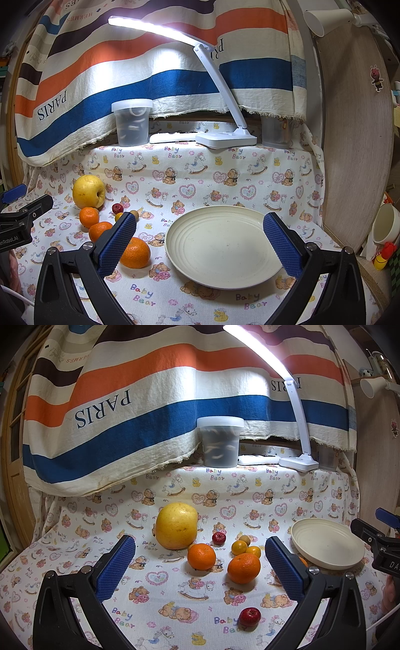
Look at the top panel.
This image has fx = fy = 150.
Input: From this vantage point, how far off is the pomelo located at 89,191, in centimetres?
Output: 26.6 centimetres
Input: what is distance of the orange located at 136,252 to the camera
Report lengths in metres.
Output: 0.167 metres
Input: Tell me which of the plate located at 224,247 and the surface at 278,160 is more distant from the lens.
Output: The surface at 278,160
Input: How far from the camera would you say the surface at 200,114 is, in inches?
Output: 16.5 inches
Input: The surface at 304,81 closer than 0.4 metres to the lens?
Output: Yep
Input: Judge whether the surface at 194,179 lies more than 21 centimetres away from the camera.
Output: Yep
